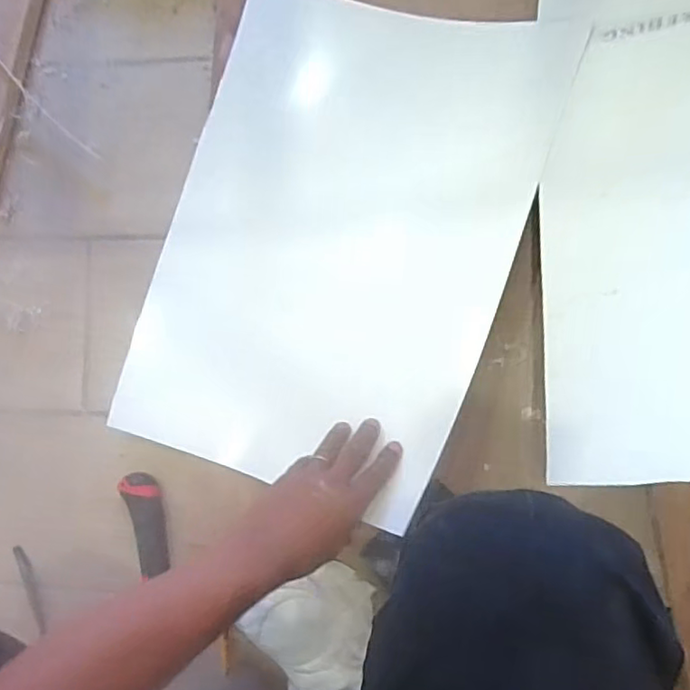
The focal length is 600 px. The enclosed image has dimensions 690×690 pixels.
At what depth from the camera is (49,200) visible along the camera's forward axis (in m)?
0.71

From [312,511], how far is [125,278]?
369mm

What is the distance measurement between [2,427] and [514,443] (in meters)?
0.57

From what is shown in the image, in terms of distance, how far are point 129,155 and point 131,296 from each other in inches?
6.29

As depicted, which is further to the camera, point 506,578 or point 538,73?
point 538,73

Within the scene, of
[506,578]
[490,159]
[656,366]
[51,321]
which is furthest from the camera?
[51,321]

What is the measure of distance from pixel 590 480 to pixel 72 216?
0.61 m

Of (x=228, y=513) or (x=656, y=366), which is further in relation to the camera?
(x=228, y=513)

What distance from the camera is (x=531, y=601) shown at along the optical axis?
279mm

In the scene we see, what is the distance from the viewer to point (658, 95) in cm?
58.0

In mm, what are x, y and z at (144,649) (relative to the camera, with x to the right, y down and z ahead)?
(-119, 181, 332)

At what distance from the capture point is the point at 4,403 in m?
0.67

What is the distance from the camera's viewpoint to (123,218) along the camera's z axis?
70.3cm

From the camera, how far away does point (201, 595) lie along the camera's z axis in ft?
1.26

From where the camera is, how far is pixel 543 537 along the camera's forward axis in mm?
289

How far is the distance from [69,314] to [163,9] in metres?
0.36

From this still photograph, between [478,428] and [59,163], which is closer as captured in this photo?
[478,428]

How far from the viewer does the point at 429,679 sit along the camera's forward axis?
28.3 cm

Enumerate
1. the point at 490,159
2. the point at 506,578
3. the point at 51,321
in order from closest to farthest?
the point at 506,578
the point at 490,159
the point at 51,321

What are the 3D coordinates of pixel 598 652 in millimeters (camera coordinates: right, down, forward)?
(120, 146, 273)

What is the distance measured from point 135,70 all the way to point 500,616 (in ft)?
2.31

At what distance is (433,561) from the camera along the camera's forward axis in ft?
0.99

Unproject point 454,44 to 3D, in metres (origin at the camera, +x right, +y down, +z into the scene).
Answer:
(0.109, -0.296, 0.658)
